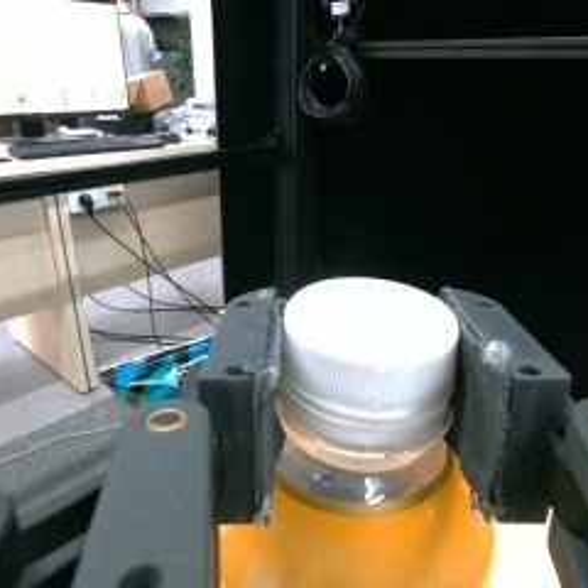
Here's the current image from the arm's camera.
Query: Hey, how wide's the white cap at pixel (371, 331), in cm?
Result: 2.8 cm
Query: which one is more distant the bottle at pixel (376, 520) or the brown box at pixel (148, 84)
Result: the brown box
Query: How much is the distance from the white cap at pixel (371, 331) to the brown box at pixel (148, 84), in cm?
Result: 200.1 cm
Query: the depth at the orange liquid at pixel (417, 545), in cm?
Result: 8.7 cm
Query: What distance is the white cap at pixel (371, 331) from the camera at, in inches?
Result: 3.4 in
